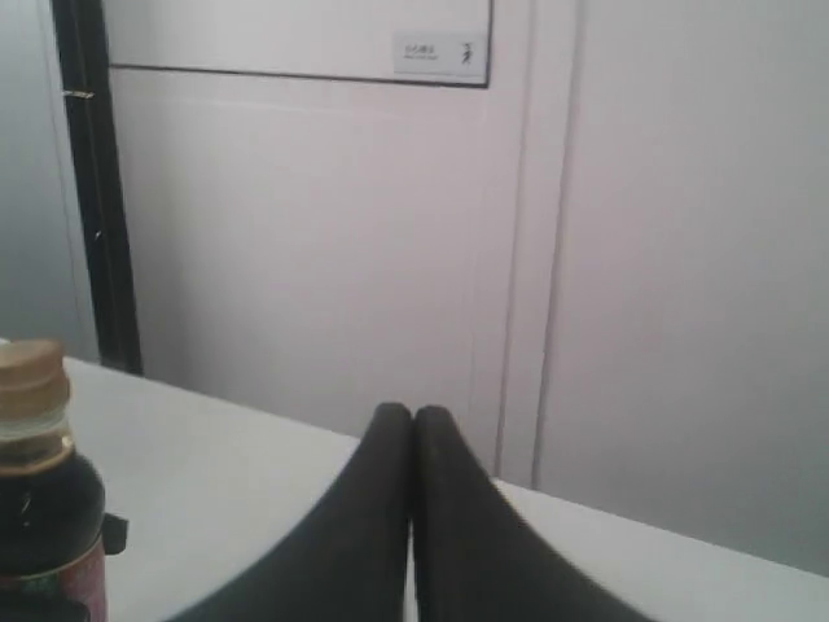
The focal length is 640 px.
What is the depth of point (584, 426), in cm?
102.3
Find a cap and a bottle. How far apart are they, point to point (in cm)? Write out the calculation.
Cap: pixel (33, 375), depth ~ 30.1 cm
Bottle: pixel (49, 485), depth ~ 31.5 cm
Offset across the image ~ 5.6 cm
Depth offset = 31.5 - 30.1 = 1.4 cm
Distance = sqrt(offset across the image**2 + depth offset**2) = sqrt(5.6**2 + 1.4**2) = 5.8 cm
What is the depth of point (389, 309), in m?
1.110
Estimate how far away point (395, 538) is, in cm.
7.5
